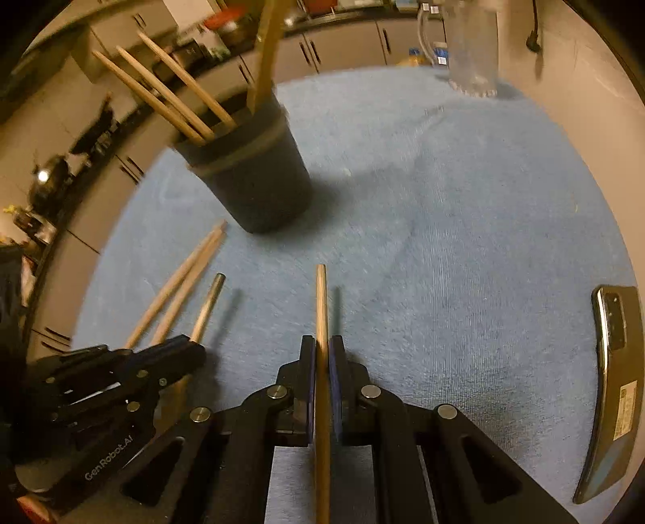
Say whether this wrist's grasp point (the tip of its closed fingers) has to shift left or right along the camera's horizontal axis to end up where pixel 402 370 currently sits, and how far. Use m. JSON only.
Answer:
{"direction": "right", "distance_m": 0.046}

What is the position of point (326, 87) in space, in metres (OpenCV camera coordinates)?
(0.015, -0.314, 0.319)

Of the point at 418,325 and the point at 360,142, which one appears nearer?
the point at 418,325

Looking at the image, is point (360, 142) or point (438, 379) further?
point (360, 142)

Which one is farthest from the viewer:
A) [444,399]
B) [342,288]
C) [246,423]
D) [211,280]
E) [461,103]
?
[461,103]

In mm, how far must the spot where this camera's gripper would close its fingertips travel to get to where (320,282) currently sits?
37

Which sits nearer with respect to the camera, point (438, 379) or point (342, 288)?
point (438, 379)

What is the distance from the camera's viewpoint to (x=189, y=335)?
0.178 meters

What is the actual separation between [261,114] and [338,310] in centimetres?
13.0

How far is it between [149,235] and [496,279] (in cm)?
36.8

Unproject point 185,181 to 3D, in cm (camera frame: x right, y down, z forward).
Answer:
(-18.8, -13.7, 29.8)

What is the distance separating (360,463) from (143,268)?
0.949ft

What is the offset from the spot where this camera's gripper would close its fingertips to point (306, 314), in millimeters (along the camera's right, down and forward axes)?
(-8, -13, 29)

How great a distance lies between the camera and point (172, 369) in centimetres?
12.2

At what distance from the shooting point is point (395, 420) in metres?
0.063

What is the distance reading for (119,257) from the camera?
27.7cm

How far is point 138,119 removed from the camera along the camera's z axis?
0.765 metres

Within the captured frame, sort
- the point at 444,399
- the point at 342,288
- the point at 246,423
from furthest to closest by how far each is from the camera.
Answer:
the point at 342,288 → the point at 444,399 → the point at 246,423

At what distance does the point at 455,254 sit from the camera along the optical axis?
0.477ft

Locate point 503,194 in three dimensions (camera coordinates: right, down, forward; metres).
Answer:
(0.153, -0.069, 0.152)

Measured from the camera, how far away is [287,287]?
0.171 m

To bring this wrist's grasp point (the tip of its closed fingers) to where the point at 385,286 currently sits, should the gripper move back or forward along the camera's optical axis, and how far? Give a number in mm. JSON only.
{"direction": "forward", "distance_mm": 22}

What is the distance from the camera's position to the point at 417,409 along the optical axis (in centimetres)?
7.0

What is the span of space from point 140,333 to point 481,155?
373 millimetres

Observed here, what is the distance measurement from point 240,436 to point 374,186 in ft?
0.632

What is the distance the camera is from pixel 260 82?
0.363ft

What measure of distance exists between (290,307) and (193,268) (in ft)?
0.355
